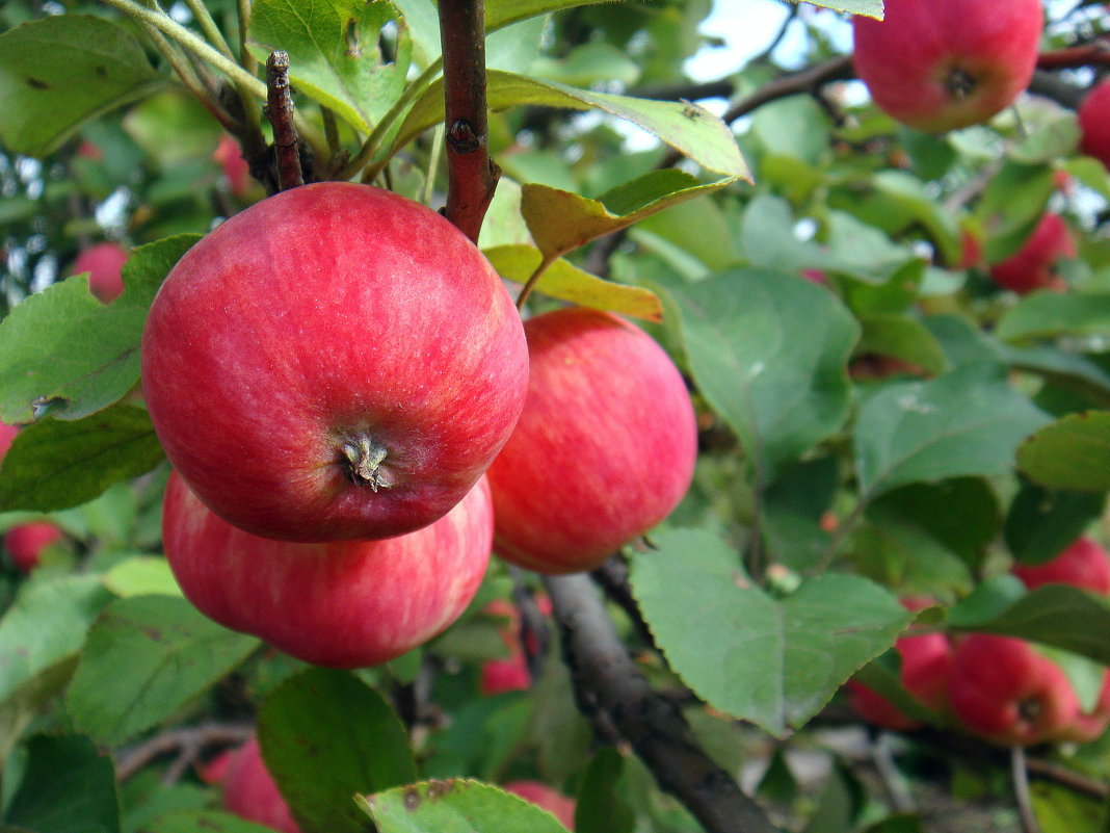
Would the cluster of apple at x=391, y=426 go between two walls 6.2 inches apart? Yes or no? yes
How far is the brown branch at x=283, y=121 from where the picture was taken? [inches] It's 9.0 inches away.
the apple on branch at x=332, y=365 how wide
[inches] Around 2.7 inches across.
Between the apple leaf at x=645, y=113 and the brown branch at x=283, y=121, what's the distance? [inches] Straight line: 2.7 inches.
